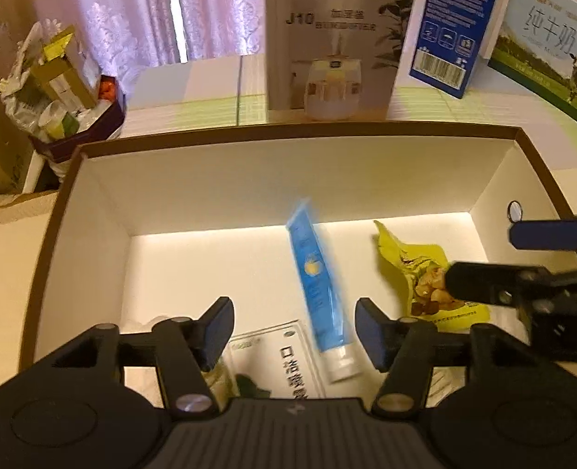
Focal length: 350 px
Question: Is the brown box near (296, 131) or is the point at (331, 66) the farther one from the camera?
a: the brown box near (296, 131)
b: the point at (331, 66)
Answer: b: the point at (331, 66)

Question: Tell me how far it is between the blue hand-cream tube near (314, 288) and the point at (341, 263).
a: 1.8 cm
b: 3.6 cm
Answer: b: 3.6 cm

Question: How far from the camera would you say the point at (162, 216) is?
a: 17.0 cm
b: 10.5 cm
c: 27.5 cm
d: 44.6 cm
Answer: c: 27.5 cm

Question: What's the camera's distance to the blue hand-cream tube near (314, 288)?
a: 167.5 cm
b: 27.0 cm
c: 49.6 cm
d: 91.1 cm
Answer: b: 27.0 cm

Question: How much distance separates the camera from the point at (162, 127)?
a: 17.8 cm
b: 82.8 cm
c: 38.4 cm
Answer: c: 38.4 cm

